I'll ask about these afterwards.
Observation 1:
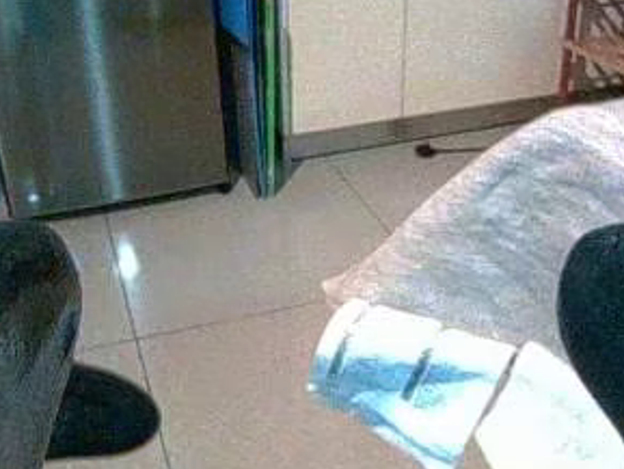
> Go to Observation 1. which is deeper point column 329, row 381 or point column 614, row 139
Point column 329, row 381.
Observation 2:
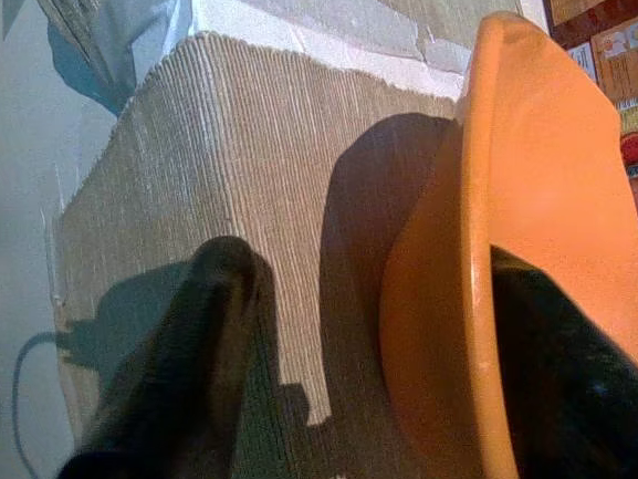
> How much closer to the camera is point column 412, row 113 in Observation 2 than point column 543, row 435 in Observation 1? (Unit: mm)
164 mm.
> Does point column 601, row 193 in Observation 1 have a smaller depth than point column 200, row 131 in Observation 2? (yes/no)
No.
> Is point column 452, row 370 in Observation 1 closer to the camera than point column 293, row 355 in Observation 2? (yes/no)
No.
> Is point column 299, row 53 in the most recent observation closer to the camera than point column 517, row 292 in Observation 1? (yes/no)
Yes.
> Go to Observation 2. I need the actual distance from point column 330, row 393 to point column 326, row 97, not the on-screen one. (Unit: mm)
About 79 mm.
